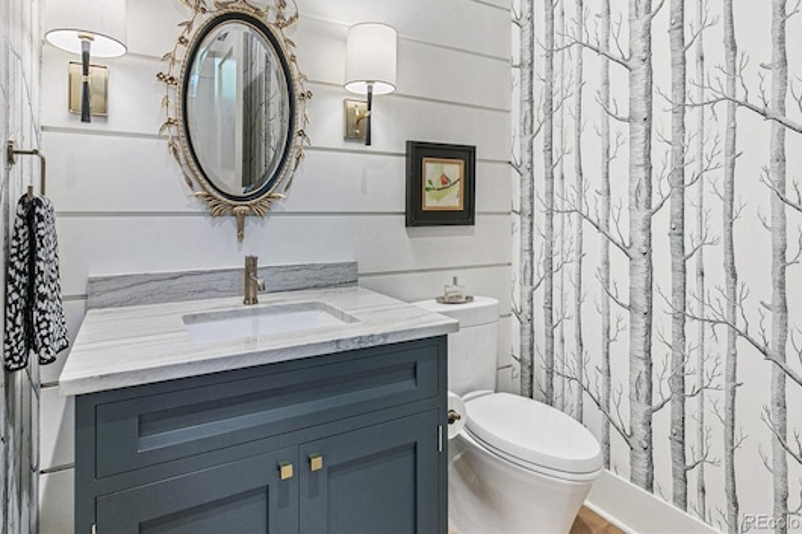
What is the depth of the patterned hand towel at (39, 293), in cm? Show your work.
Edge pixels: (25, 193), (24, 368)
Real size ≈ 34.6 cm
Size in pixels = √((25 - 24)² + (368 - 193)²) = 175 px
Focal length ≈ 480 px
Distance = focal length · real size / size in pixels = 480 · 34.6 / 175 = 94.9 cm
